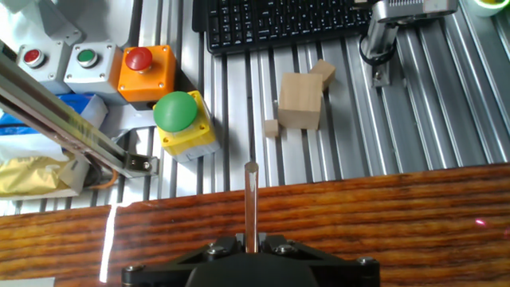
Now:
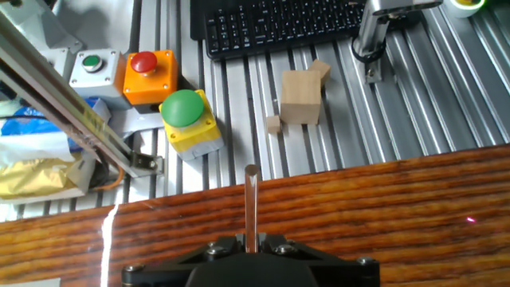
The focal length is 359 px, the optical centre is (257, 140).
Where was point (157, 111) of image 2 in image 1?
[152, 110]
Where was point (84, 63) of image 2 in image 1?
[78, 58]
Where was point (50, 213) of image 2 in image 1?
[46, 210]
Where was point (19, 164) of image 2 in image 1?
[14, 161]
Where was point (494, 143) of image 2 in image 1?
[505, 160]
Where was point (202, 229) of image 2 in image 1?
[194, 236]
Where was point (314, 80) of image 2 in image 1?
[315, 84]
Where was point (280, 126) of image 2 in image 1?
[278, 130]
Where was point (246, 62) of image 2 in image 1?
[248, 58]
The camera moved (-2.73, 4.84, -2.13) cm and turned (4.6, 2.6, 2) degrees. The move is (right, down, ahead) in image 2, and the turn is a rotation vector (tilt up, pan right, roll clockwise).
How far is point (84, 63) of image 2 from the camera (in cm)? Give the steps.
Same point in image 1: (78, 58)
Lens distortion: small
Without the rotation = (78, 58) rotated by (-4.6, -2.6, -2) degrees = (58, 93)
Parallax in y = 93 - 63 = 30 px
Pixels from centre = 93 - 140 = -47 px
Depth = (focal length · move down - pixels from centre · move ahead) / parallax = (359 · 4.84 - (-47) · (-2.13)) / 30 = (1737.56 - 100.11) / 30 = 1637.45 / 30 = 54.6 cm
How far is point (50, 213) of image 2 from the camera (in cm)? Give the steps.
Same point in image 1: (46, 210)
Lens distortion: small
Without the rotation = (46, 210) rotated by (-4.6, -2.6, -2) degrees = (22, 251)
Parallax in y = 251 - 213 = 38 px
Pixels from centre = 251 - 140 = 111 px
Depth = (focal length · move down - pixels from centre · move ahead) / parallax = (359 · 4.84 - 111 · (-2.13)) / 38 = (1737.56 - (-236.43)) / 38 = 1973.99 / 38 = 51.9 cm
